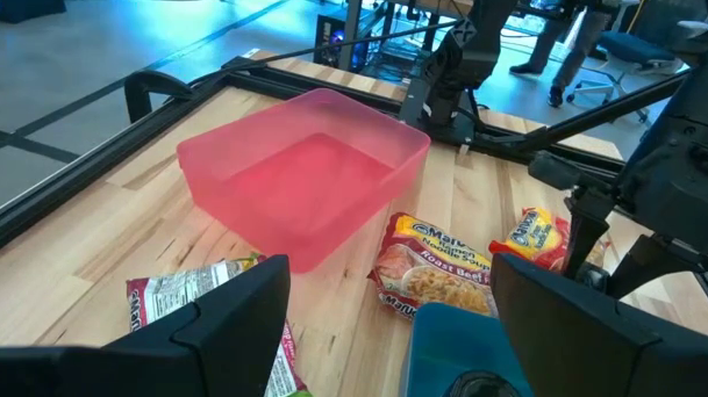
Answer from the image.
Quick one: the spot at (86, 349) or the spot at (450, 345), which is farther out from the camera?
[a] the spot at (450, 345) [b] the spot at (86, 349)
a

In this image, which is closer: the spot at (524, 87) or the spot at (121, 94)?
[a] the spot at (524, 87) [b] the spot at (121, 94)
b

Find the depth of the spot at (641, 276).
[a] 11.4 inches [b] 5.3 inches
a

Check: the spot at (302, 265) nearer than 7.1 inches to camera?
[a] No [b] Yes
a

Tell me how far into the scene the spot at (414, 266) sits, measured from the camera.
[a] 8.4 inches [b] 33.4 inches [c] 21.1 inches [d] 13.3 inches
d

